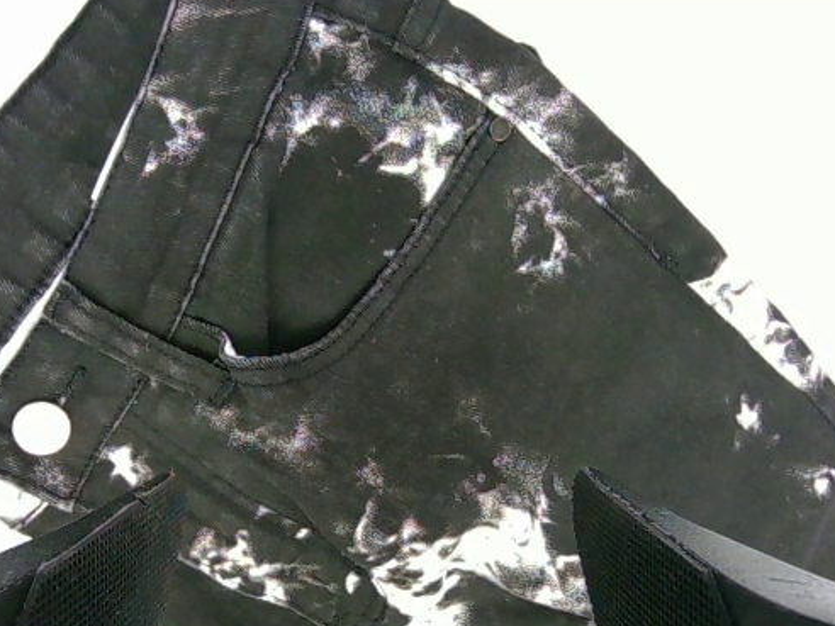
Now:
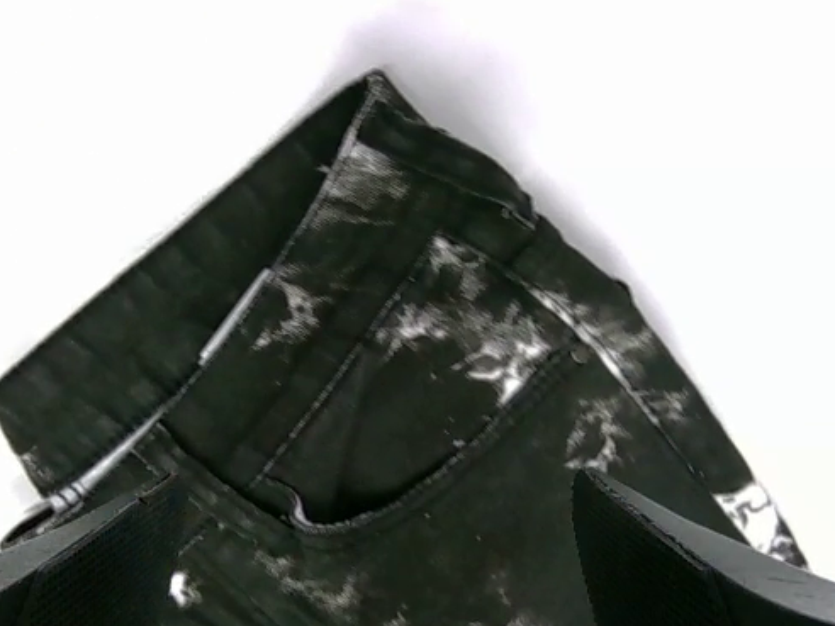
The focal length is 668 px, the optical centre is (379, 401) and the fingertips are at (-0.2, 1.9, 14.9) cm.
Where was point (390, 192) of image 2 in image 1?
out of view
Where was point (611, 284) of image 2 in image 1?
[515, 45]
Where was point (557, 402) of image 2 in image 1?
[487, 193]
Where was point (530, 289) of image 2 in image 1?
[425, 63]
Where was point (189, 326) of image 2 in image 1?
[72, 168]
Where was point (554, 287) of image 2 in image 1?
[450, 57]
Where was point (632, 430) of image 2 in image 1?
[579, 216]
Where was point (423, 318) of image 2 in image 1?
[314, 108]
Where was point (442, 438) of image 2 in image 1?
[369, 249]
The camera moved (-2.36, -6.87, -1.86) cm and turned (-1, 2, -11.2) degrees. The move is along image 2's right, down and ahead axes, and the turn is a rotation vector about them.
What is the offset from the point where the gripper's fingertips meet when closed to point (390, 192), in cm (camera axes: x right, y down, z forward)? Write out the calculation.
Same point in image 1: out of view, so can't triangulate
Depth by eye: about 20.6 cm
Right of the camera = (x - centre x) * depth / focal length = (390 - 379) * 20.6 / 668 = 0.3 cm
Down from the camera = (y - centre y) * depth / focal length = (192 - 401) * 20.6 / 668 = -6.4 cm
Offset = (right, down, depth) - fingertips = (0.3, -6.4, 20.6) - (-0.2, 1.9, 14.9) = (0.5, -8.3, 5.7) cm
Between the fingers? no
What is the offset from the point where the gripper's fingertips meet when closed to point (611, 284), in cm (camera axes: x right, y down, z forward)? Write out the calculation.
Same point in image 1: (515, 45)
Lens distortion: small
Corrected for the turn = (515, 45) rotated by (1, -2, 11.2) degrees = (560, 64)
Disparity in y = 64 - 284 = -220 px
Pixels from centre = 64 - 401 = -337 px
Depth = (focal length * move down - pixels from centre * move ahead) / disparity = (668 * (-6.87) - (-337) * (-1.86)) / (-220) = (-4589.16 - 626.82) / (-220) = -5215.98 / (-220) = 23.7 cm
Right of the camera = (x - centre x) * depth / focal length = (611 - 379) * 23.7 / 668 = 8.2 cm
Down from the camera = (y - centre y) * depth / focal length = (284 - 401) * 23.7 / 668 = -4.2 cm
Offset = (right, down, depth) - fingertips = (8.2, -4.2, 23.7) - (-0.2, 1.9, 14.9) = (8.4, -6.1, 8.8) cm
Between the fingers? no
